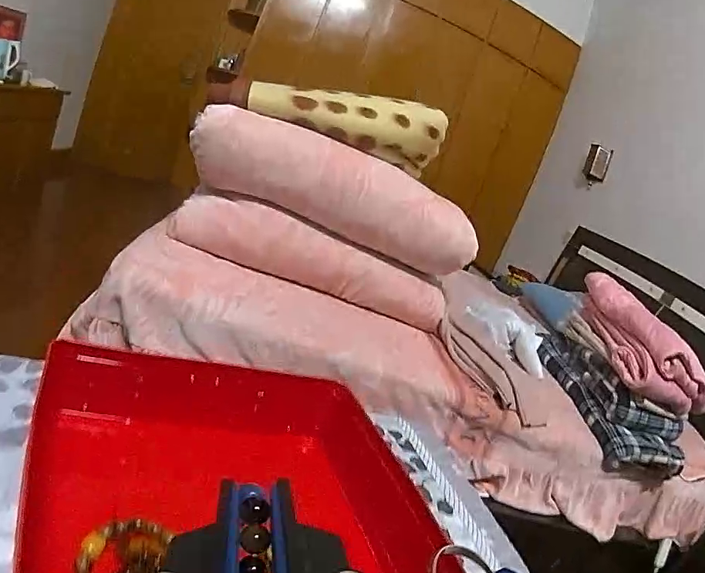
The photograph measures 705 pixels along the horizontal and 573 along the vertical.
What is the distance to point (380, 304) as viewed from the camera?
1.042m

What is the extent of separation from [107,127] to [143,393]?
3.807 meters

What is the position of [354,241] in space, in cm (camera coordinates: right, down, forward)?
(0.6, -9.5, 101.4)

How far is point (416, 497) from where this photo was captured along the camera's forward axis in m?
0.303

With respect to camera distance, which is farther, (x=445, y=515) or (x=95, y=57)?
(x=95, y=57)

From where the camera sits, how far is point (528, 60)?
3224mm

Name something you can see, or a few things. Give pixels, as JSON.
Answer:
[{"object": "beaded bracelet", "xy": [254, 559]}]

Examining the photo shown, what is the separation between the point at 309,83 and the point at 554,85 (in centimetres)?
191.0

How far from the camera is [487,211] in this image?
3545mm

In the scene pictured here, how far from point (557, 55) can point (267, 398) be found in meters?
3.892

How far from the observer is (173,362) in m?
0.335

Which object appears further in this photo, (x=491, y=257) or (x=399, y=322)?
(x=491, y=257)

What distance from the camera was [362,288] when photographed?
1.019 meters

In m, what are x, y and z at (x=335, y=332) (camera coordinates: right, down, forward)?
(-0.031, 0.086, 0.897)

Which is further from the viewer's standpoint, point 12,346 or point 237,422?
point 12,346

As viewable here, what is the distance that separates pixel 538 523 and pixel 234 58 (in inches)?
133.93

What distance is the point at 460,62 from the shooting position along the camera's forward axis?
3181 millimetres

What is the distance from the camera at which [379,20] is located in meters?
3.024
